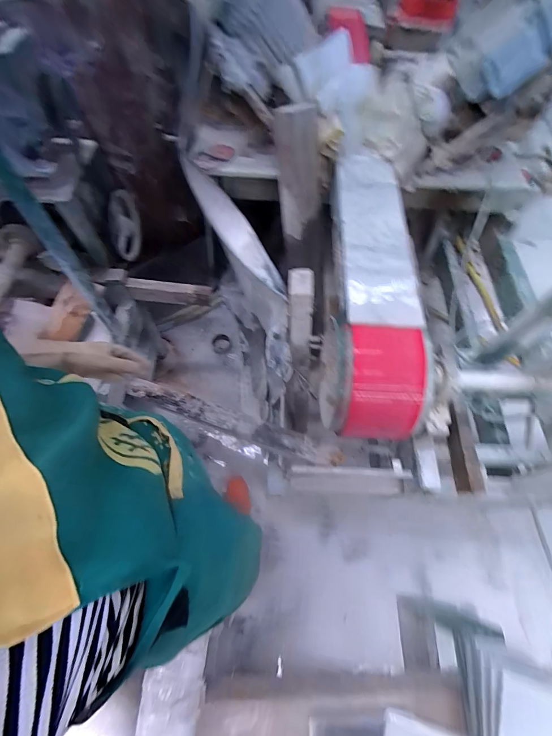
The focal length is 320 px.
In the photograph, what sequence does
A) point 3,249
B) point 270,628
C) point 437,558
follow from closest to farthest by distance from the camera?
point 3,249 < point 270,628 < point 437,558

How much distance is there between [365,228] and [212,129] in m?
0.639

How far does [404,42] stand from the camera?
1463 mm

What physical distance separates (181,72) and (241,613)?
5.334 feet

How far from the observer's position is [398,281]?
0.709 m

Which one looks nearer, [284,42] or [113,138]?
[284,42]

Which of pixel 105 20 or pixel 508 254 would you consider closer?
pixel 105 20

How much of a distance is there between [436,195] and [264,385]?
87.0 cm

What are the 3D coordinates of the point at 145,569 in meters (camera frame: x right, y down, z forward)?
(-0.081, 0.126, 0.200)

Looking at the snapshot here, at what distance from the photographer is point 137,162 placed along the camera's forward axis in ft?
4.425

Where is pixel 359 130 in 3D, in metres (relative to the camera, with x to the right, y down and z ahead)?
(0.230, -0.649, 0.877)

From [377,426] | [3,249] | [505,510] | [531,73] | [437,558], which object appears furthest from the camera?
[505,510]

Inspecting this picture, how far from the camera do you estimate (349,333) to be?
640 mm

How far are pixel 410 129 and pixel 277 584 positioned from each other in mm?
1401

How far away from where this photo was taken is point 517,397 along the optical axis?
1.041 metres

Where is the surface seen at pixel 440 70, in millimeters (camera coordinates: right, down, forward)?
(411, -742, 799)

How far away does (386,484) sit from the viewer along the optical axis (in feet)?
2.896

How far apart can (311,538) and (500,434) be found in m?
0.757

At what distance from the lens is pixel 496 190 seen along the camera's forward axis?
39.61 inches

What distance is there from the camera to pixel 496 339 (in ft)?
3.035

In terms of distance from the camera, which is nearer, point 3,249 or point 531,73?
point 531,73

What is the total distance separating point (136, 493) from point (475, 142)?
3.699ft

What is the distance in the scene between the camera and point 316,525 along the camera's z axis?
3.798 feet
